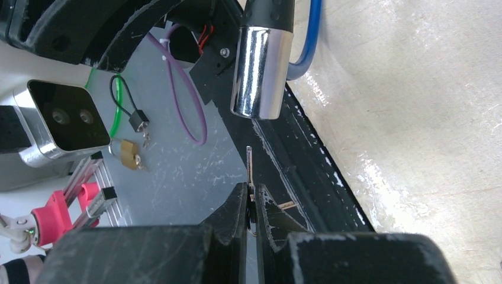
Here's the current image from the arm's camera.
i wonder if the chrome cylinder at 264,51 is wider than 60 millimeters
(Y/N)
N
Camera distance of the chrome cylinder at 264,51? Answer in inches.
about 4.2 inches
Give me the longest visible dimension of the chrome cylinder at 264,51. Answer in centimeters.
about 3.8 centimeters
